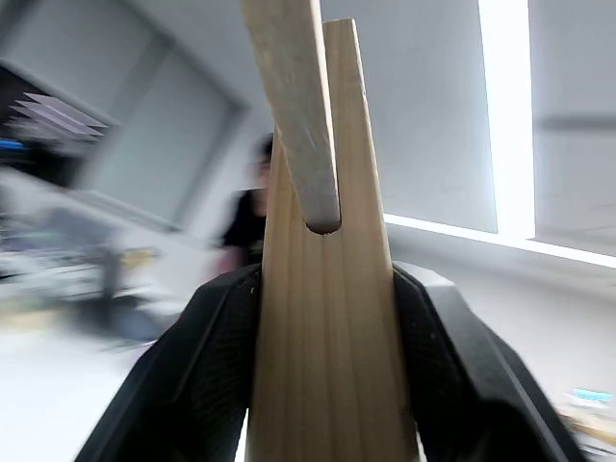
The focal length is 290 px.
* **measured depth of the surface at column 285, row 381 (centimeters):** 7.6
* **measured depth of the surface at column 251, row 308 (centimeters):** 8.4
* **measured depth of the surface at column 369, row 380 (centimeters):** 7.4
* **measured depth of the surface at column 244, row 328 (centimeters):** 7.8
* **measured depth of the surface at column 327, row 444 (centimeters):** 6.9
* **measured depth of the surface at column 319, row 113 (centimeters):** 6.3
